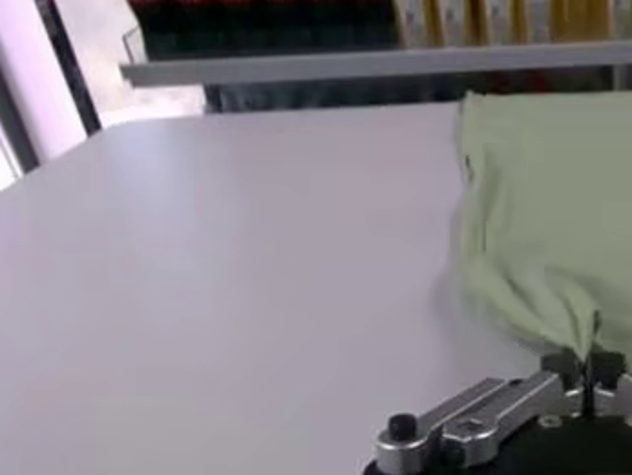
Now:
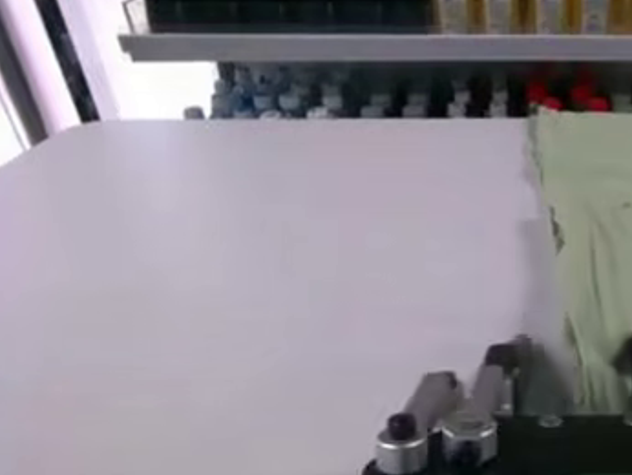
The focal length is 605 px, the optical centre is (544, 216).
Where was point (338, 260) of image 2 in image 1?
[325, 190]
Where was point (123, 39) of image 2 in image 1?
[123, 68]
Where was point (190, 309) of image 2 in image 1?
[225, 220]
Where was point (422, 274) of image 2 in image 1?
[385, 194]
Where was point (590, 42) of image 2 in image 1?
[537, 51]
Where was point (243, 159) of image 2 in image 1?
[249, 136]
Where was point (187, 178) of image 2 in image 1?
[208, 150]
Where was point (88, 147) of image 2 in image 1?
[127, 135]
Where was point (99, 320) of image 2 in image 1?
[163, 229]
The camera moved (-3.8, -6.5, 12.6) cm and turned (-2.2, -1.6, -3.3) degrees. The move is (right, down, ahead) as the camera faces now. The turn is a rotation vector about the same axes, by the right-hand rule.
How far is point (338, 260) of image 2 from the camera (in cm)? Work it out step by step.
In image 1: (325, 190)
Lens distortion: small
Without the rotation = (325, 190) rotated by (2.2, 1.6, 3.3) degrees = (346, 155)
Shift in y = 155 − 260 = -105 px
Pixels from centre = 155 − 216 = -61 px
Depth = (focal length × move down − pixels from centre × move ahead) / shift = (605 × (-6.5) − (-61) × 12.6) / (-105) = (-3932.5 − (-768.6)) / (-105) = -3163.9 / (-105) = 30.1 cm
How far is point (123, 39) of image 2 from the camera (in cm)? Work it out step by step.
In image 1: (123, 68)
Lens distortion: small
Without the rotation = (123, 68) rotated by (2.2, 1.6, 3.3) degrees = (153, 23)
Shift in x = 153 − 123 = 30 px
Pixels from centre = 153 − 544 = -391 px
Depth = (focal length × move right − pixels from centre × move ahead) / shift = (605 × (-3.8) − (-391) × 12.6) / 30 = (-2299 − (-4926.6)) / 30 = 2627.6 / 30 = 87.6 cm
